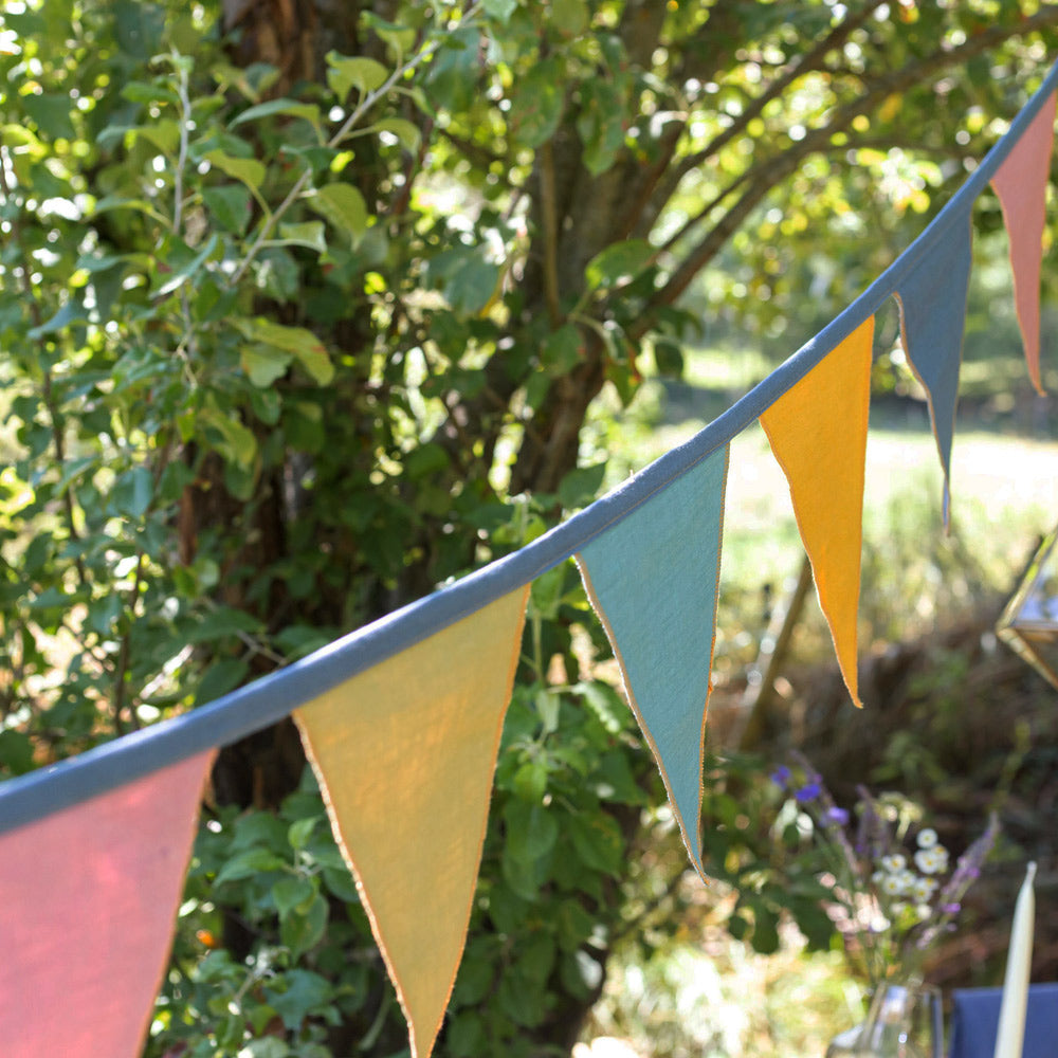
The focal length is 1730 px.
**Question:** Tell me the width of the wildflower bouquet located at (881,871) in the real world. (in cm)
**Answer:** 17.2 centimetres.

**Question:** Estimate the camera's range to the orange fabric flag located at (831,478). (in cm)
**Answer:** 93.2 centimetres.

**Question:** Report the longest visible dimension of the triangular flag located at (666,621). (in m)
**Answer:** 0.186 metres.

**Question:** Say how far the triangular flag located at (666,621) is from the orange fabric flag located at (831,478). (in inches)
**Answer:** 6.0 inches.

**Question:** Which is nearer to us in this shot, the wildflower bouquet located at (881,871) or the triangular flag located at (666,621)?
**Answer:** The triangular flag.

